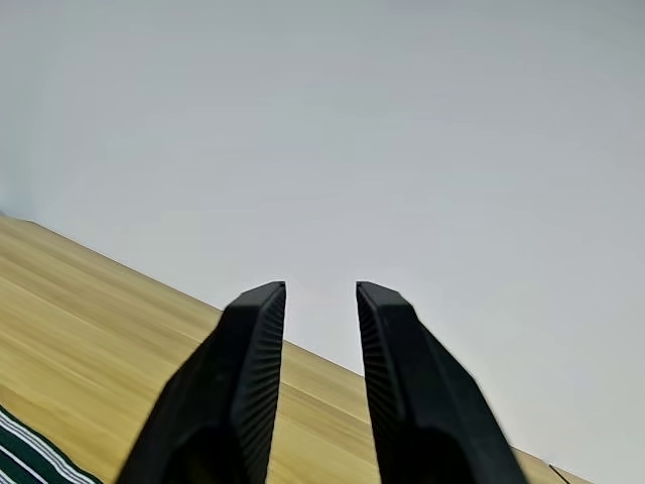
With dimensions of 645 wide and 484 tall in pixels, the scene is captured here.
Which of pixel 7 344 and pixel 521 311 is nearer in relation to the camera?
pixel 7 344

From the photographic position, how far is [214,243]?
73.0 cm

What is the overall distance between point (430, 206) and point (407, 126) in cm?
16.5

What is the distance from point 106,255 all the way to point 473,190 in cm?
88.8

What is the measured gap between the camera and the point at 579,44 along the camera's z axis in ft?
1.702

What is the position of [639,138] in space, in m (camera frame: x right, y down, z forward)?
(0.533, -0.205, 0.504)

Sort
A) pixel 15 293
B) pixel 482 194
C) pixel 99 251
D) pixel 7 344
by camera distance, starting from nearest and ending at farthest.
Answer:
pixel 7 344 < pixel 15 293 < pixel 482 194 < pixel 99 251

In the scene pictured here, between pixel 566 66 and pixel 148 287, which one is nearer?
pixel 566 66

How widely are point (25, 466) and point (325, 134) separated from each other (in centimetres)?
64.2

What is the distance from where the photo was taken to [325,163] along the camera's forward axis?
0.656 m

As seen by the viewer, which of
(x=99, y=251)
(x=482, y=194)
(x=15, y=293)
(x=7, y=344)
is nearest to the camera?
(x=7, y=344)

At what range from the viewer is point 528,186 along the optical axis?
0.571 meters

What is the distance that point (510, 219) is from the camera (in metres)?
0.587

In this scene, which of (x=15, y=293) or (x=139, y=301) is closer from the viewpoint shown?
(x=15, y=293)

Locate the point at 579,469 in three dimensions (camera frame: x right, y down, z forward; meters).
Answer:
(0.514, 0.419, 0.599)

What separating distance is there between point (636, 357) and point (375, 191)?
576mm

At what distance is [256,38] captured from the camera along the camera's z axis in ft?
2.143

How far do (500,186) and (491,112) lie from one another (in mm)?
134

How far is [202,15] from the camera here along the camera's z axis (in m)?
0.676

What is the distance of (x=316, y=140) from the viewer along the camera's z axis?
65.3 cm

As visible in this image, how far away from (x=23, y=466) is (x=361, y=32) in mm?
762

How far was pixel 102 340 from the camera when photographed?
44.4 cm

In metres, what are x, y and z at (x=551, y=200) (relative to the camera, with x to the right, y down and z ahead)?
(0.419, -0.110, 0.561)
